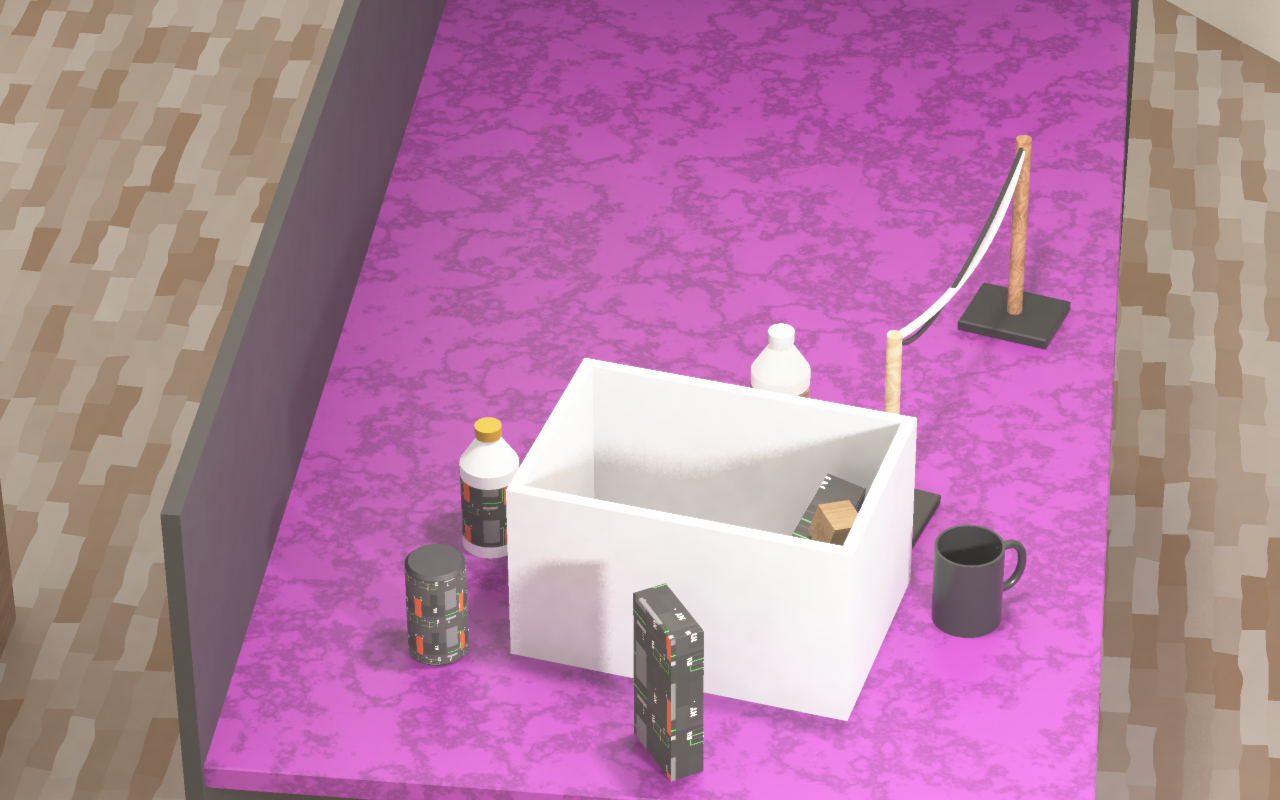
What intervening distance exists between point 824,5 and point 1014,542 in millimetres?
1342

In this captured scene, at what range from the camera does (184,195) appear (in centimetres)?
685.8

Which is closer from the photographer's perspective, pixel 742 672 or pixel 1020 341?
pixel 742 672

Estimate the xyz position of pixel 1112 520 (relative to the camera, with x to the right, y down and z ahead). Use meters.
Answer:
(0.693, 0.177, 6.113)

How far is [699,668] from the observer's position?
428.8cm

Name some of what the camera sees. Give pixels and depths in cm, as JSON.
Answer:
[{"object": "block", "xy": [833, 522], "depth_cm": 443.6}, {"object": "mug", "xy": [971, 579], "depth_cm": 450.6}]

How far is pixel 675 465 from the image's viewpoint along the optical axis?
15.214 feet

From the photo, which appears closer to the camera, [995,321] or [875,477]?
[875,477]

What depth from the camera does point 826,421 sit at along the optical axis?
453.7cm

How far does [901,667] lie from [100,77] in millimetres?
3042

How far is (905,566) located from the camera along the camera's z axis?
15.086 ft

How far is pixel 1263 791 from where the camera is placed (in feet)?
18.411

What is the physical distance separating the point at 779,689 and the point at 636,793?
0.209m

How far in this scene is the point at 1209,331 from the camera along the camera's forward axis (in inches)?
256.54

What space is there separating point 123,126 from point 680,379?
266.4cm

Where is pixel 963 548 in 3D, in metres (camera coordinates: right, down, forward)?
(0.355, 0.163, 4.575)

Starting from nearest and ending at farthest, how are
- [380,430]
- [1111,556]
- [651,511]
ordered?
[651,511]
[380,430]
[1111,556]

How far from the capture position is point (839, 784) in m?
4.353
